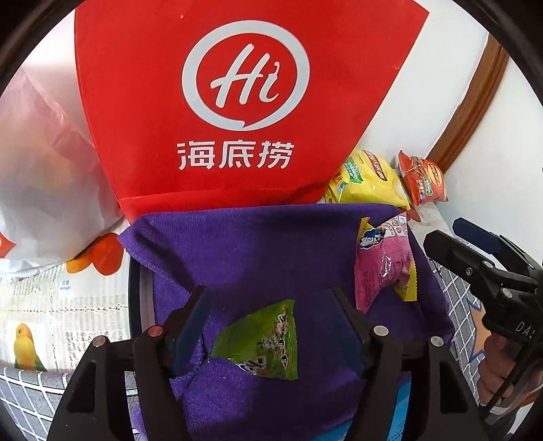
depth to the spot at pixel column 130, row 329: 11.8 cm
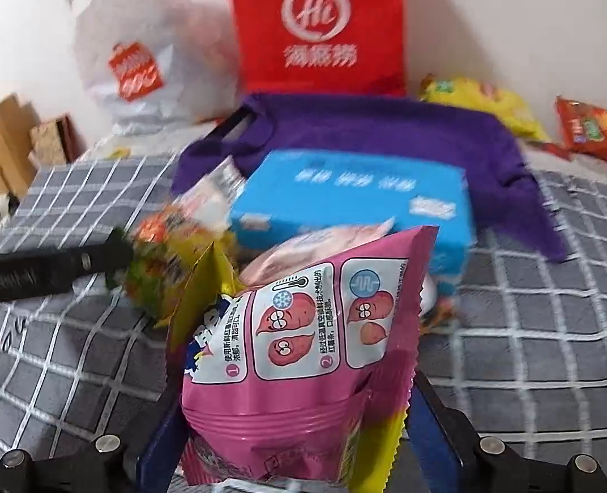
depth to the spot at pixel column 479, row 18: 41.9 cm
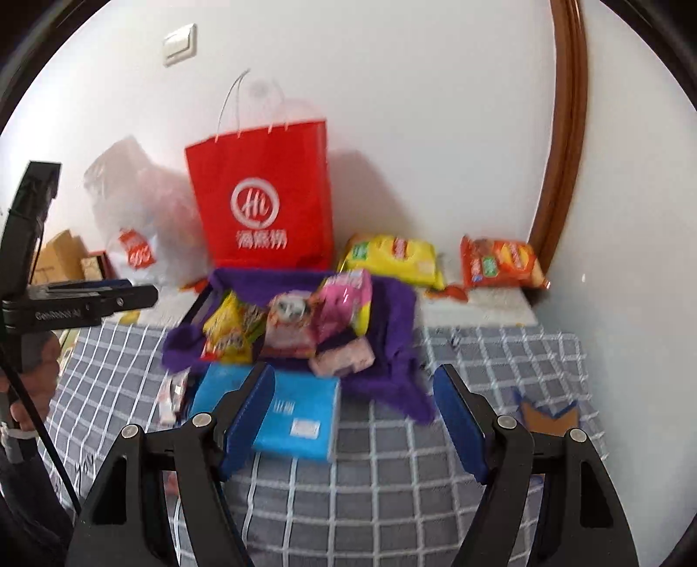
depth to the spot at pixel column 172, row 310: 42.1 cm
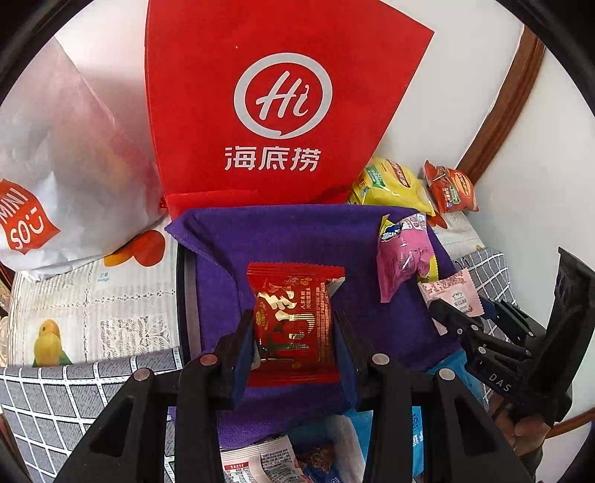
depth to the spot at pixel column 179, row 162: 17.9 cm
